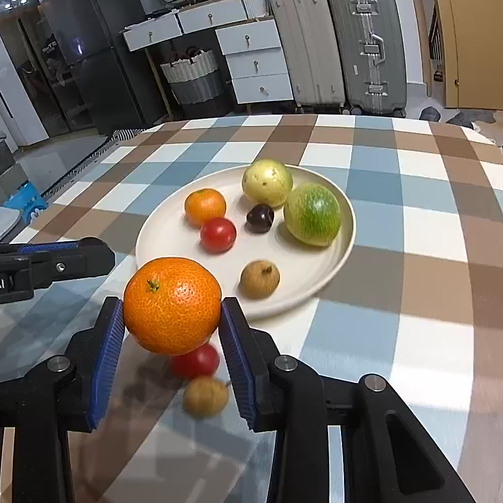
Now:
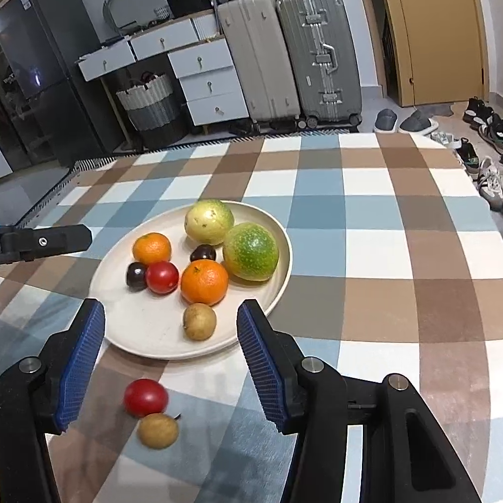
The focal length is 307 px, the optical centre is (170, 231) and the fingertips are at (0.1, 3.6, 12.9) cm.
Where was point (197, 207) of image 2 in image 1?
[257, 165]
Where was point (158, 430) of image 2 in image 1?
[206, 395]
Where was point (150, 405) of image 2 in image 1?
[200, 367]
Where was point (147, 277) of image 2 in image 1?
[202, 233]
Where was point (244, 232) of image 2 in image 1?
[309, 191]
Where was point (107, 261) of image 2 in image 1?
[154, 217]
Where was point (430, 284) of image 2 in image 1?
[483, 269]
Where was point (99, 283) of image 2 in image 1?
[147, 239]
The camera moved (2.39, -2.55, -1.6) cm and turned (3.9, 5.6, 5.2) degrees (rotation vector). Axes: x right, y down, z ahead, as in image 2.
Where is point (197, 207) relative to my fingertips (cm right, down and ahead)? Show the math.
Match in image 1: (257, 165)
Lens distortion: too large to triangulate
Depth: about 30.9 cm
Right of the camera = (x - centre x) * depth / focal length = (197 - 170) * 30.9 / 307 = 2.7 cm
Down from the camera = (y - centre y) * depth / focal length = (207 - 231) * 30.9 / 307 = -2.4 cm
From the fingertips = (right, down, depth) - fingertips = (2.7, -2.4, 30.9) - (0.1, 3.6, 12.9) = (2.6, -6.0, 18.0) cm
Between the fingers? no
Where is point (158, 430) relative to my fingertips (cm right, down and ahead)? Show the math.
Match in image 1: (206, 395)
Lens distortion: too large to triangulate
Depth: about 17.1 cm
Right of the camera: about -0.8 cm
Down from the camera: about 13.1 cm
From the fingertips = (right, down, depth) - fingertips = (-0.8, 13.1, 17.1) - (0.1, 3.6, 12.9) = (-0.9, 9.5, 4.2) cm
Between the fingers? no
